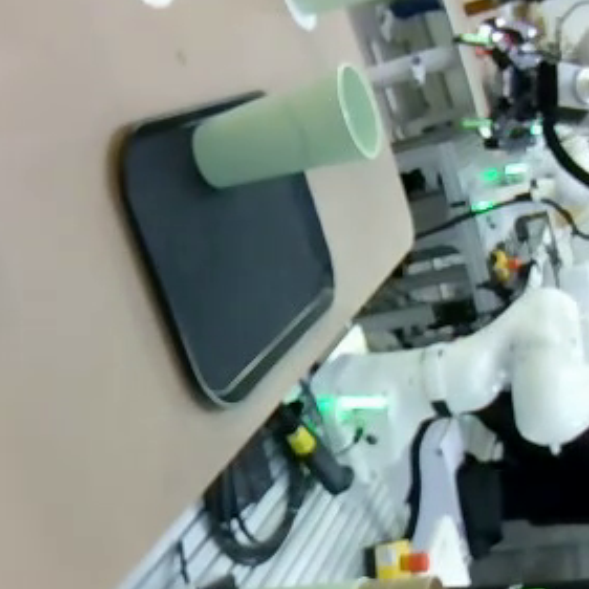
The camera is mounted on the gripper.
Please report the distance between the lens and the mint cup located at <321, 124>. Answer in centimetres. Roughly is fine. around 62 cm
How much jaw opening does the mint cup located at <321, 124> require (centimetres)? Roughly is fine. around 7 cm
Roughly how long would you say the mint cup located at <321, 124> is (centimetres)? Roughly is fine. around 18 cm
